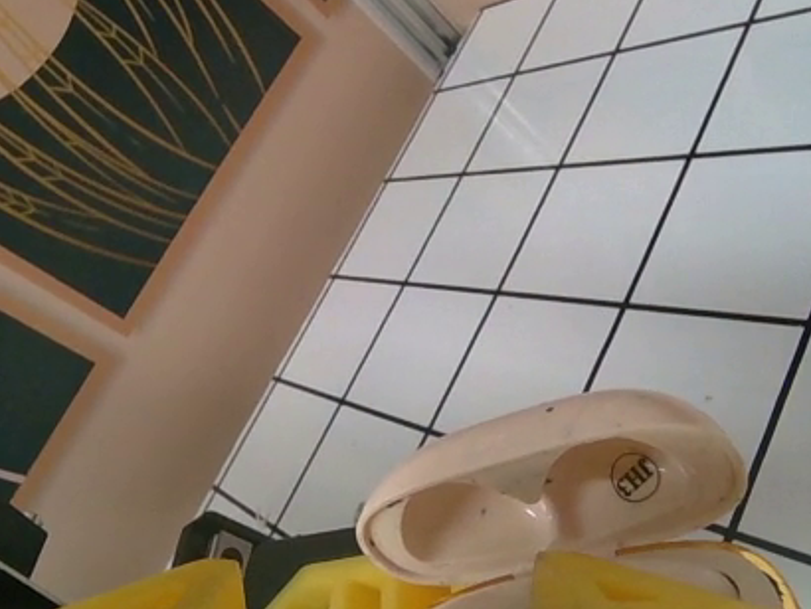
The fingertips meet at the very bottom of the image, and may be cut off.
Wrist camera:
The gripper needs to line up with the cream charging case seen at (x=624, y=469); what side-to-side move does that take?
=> Right by 3.1 cm
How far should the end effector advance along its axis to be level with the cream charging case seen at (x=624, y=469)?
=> 1.5 cm
